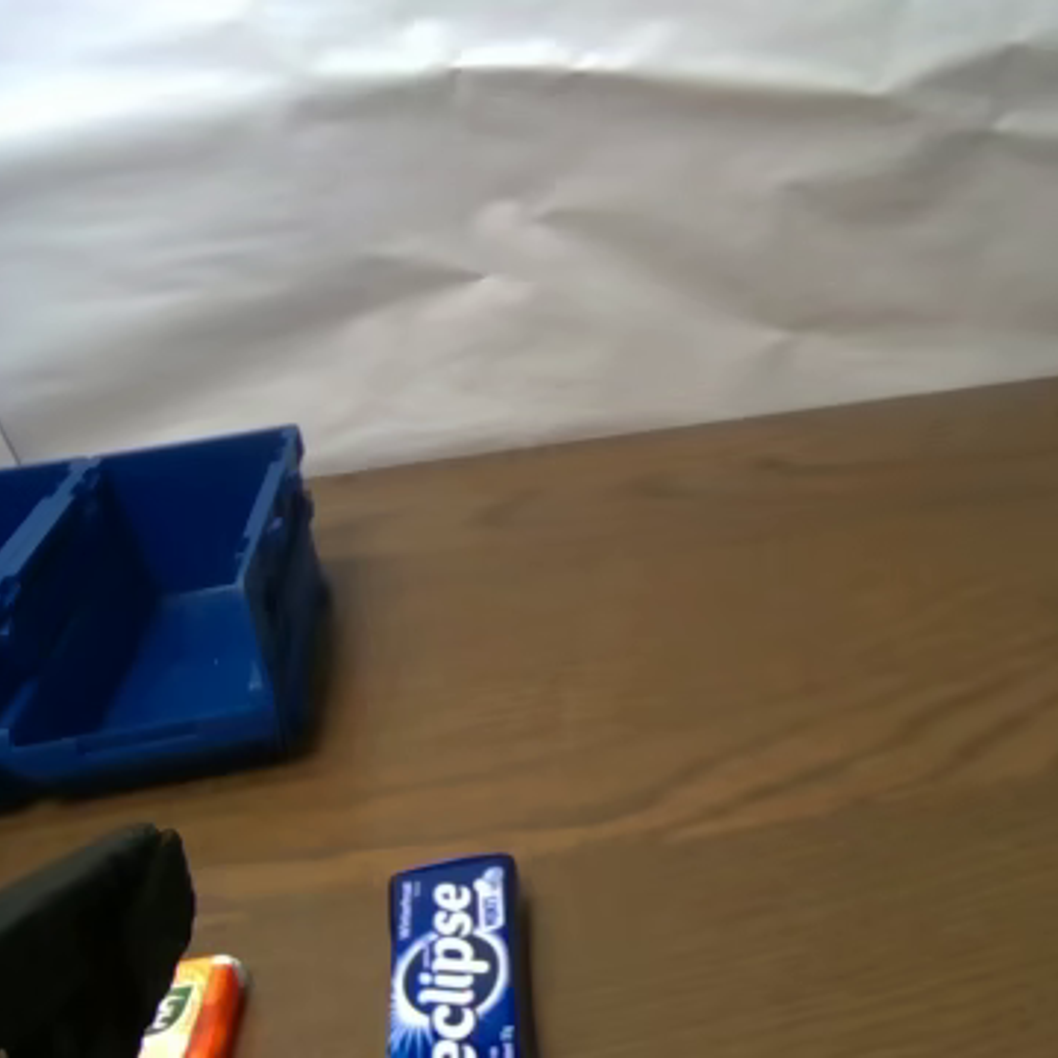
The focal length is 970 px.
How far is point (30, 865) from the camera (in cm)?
33.7
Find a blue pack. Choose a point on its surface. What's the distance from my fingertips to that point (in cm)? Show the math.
Where the fingertips would meet: at (647, 834), depth ≈ 9.9 cm
Blue pack: at (456, 956), depth ≈ 26.8 cm
Ahead = object depth − fingertip depth = 26.8 − 9.9 = 16.9 cm
Right of the fingertips ≈ -5.2 cm
Down from the fingertips ≈ 8.6 cm
Straight-line distance = √(ahead² + right² + down²) = √(16.9² + (-5.2)² + 8.6²) = 19.7 cm
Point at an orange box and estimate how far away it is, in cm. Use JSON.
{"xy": [192, 1009], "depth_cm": 26.5}
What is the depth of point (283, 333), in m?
0.554
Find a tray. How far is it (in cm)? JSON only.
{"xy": [33, 636], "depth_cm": 36.7}
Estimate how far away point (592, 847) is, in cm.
32.6
